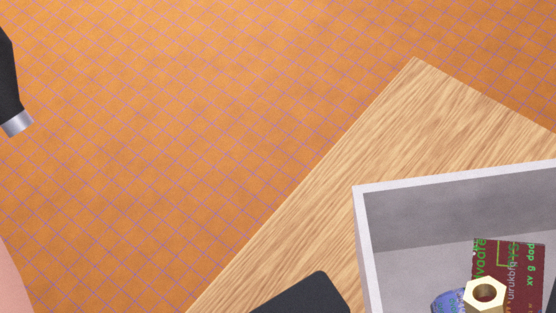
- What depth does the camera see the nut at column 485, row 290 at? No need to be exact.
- 0.7 meters.
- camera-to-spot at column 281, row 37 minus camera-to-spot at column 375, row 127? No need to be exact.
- 0.9 meters.
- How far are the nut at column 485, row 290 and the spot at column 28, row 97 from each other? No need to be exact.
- 1.5 meters.
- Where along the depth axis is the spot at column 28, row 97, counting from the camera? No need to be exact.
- 1.9 meters.
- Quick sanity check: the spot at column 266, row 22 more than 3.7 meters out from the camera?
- No.
